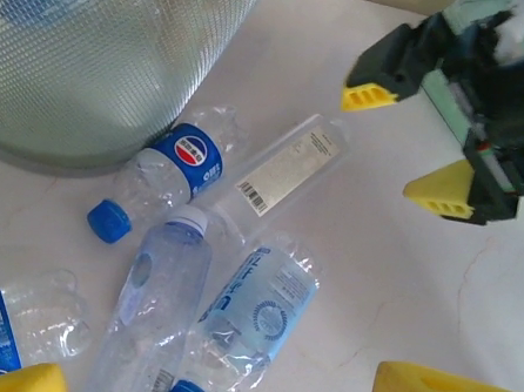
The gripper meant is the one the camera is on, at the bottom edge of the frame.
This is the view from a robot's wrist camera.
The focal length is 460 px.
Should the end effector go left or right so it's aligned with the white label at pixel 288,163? right
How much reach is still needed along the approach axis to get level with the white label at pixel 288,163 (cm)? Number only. 31.2
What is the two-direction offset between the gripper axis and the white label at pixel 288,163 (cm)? right: 6.2, down: 6.1
